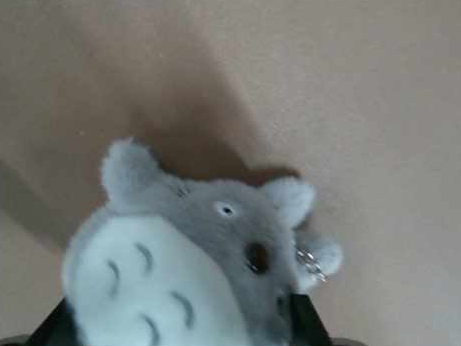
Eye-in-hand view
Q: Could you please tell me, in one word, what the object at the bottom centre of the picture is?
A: Toy
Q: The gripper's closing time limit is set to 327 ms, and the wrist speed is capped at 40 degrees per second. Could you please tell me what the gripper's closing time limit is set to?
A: The gripper's closing time limit is set to 327 ms.
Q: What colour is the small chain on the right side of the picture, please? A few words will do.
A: Silver, metallic
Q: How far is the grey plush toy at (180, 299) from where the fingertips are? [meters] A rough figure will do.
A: 0.05
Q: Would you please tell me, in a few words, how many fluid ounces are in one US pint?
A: 16 US fluid ounces
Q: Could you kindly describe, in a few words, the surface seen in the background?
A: A plain, light brownish surface
